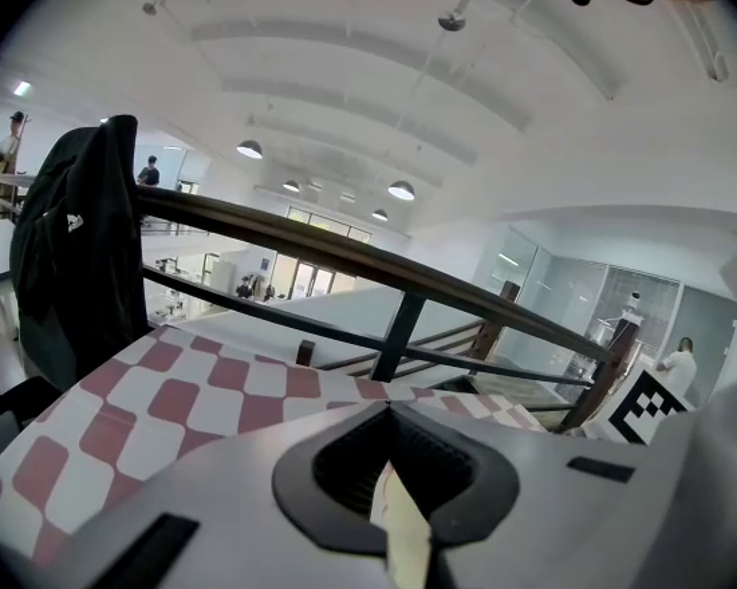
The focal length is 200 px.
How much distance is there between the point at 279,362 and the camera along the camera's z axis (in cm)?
39.2

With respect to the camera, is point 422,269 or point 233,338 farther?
point 233,338

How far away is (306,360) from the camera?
1.991 meters

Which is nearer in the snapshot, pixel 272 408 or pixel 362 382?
pixel 272 408

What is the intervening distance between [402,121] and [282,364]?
4.274 m

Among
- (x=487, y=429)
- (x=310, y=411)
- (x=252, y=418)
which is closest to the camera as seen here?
(x=487, y=429)

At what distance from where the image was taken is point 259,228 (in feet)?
1.328

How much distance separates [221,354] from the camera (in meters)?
0.345

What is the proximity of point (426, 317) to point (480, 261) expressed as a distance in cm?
172.1

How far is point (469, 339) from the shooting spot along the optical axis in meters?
2.073

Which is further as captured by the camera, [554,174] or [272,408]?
[554,174]

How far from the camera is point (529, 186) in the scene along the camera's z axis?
78.89 inches

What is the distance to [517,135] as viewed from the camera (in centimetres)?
218.5

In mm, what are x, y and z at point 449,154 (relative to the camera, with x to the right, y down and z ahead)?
(1534, -2790, 3380)

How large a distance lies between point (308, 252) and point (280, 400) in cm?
29.9

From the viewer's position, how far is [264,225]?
0.406 meters

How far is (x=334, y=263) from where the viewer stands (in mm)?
448

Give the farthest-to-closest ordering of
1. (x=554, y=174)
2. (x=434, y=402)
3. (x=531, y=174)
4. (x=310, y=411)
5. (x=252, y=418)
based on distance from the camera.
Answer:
(x=531, y=174)
(x=554, y=174)
(x=434, y=402)
(x=310, y=411)
(x=252, y=418)

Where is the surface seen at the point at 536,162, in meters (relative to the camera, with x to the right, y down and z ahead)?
(2.155, -1.791, 1.896)

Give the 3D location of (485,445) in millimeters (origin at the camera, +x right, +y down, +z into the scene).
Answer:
(37, 49, 49)

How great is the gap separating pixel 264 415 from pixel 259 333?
1974mm

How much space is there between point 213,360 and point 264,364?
3.81 inches

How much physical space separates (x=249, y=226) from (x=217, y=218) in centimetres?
8.5
